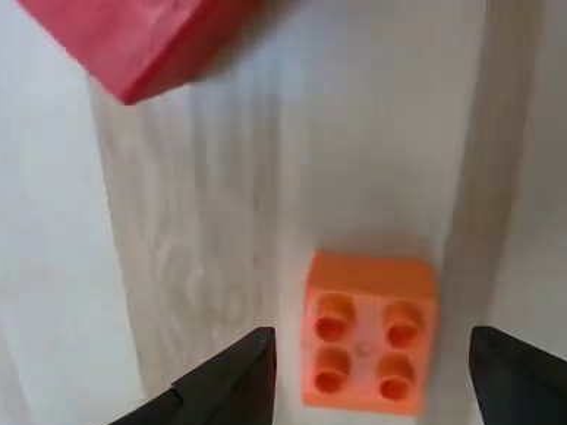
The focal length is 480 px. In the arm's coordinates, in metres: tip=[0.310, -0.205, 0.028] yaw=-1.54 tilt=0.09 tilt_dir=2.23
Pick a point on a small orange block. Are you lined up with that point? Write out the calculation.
Small orange block: pixel (371, 295)
Spot straight below the gripper: (371, 340)
Error right in the image: about -0.001 m
Error up in the image: about 0.012 m
Image right, in the arm's axes = (cos(yaw), sin(yaw)) = (cos(-1.54), sin(-1.54)) = (0.031, -1.000)
Image up, in the arm's axes = (-sin(yaw), cos(yaw)) = (1.000, 0.031)
Move = error right * image right + error up * image up = -0.001 * (0.031, -1.000) + 0.012 * (1.000, 0.031) = (0.012, 0.001) m
Goal = tip + move = (0.310, -0.205) + (0.012, 0.001) = (0.322, -0.204) m
Length of the move = sqrt(0.012^2 + 0.001^2) = 0.012 m
Lined up (within 0.02 m)? 0.012 < 0.02, so yes
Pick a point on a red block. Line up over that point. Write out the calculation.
Red block: pixel (145, 43)
Spot straight below the gripper: (371, 340)
Error right in the image: about -0.038 m
Error up in the image: about 0.065 m
Image right, in the arm's axes = (cos(yaw), sin(yaw)) = (cos(-1.54), sin(-1.54)) = (0.031, -1.000)
Image up, in the arm's axes = (-sin(yaw), cos(yaw)) = (1.000, 0.031)
Move = error right * image right + error up * image up = -0.038 * (0.031, -1.000) + 0.065 * (1.000, 0.031) = (0.064, 0.040) m
Goal = tip + move = (0.310, -0.205) + (0.064, 0.040) = (0.374, -0.165) m
Length of the move = sqrt(0.064^2 + 0.040^2) = 0.075 m
Lined up before moving (within 0.02 m)? 0.075 >= 0.02, so no
